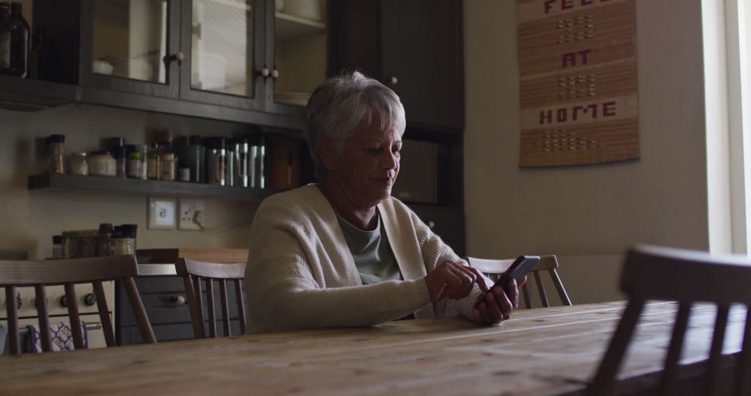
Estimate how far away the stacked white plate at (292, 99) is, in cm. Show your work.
Opposite edges: (273, 96), (308, 99)
Real size ~ 14.8 cm
Size in the image = sqrt((308 - 273)**2 + (99 - 96)**2) = 35 px
Focal length ~ 800 px
Distance from the camera = focal length * real size / size in the image = 800 * 14.8 / 35 = 338.3 cm
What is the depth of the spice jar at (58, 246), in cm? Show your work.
Opposite edges: (57, 234), (57, 258)
Real size ~ 8.5 cm
Size in the image = 258 - 234 = 24 px
Distance from the camera = focal length * real size / size in the image = 800 * 8.5 / 24 = 283.3 cm
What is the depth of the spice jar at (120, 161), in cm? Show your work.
Opposite edges: (118, 145), (120, 177)
Real size ~ 12.2 cm
Size in the image = sqrt((120 - 118)**2 + (177 - 145)**2) = 32 px
Distance from the camera = focal length * real size / size in the image = 800 * 12.2 / 32 = 305.0 cm
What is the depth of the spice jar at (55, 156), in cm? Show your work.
Opposite edges: (55, 134), (55, 173)
Real size ~ 14.2 cm
Size in the image = 173 - 134 = 39 px
Distance from the camera = focal length * real size / size in the image = 800 * 14.2 / 39 = 291.3 cm
